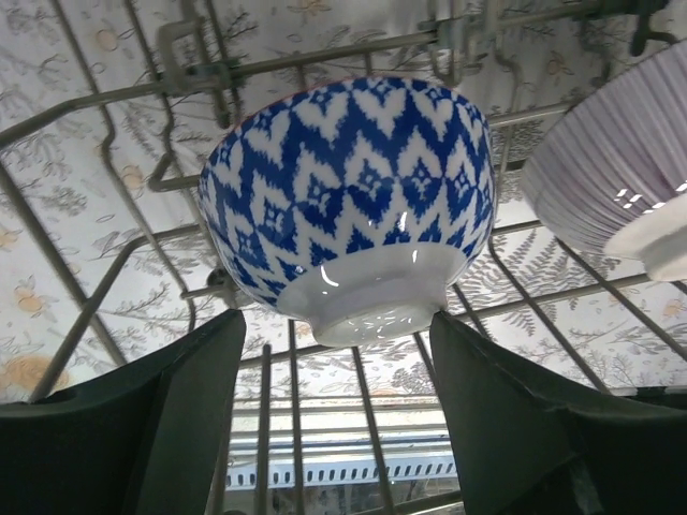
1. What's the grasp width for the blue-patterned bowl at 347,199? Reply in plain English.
The span of the blue-patterned bowl at 347,199 from edge to edge is 0.097 metres.
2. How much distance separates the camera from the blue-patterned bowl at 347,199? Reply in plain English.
Looking through the camera, the blue-patterned bowl at 347,199 is about 0.118 metres away.
